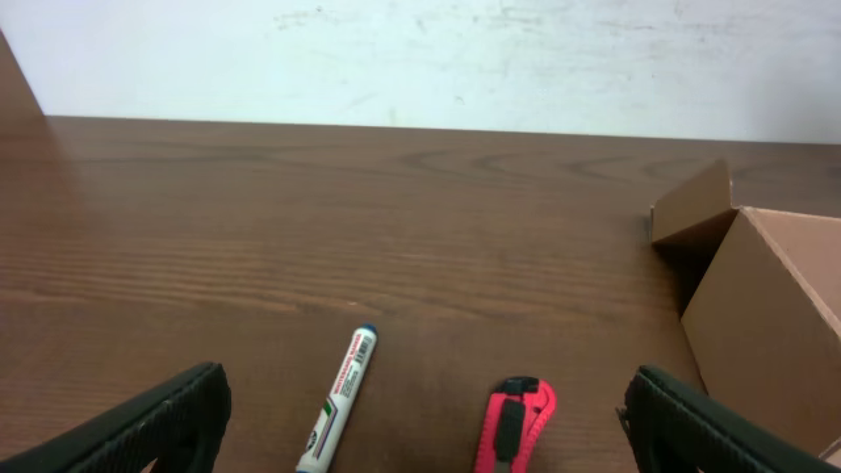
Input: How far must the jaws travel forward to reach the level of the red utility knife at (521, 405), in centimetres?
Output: About 10.6 centimetres, forward only.
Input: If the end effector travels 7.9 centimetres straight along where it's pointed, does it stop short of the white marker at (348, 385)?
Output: yes
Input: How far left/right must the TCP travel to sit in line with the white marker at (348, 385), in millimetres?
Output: I'd say 43 millimetres to the left.
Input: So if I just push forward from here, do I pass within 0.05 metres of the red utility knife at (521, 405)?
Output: no
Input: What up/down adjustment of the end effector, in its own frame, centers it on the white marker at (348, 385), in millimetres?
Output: It's 116 millimetres down in the gripper's frame.
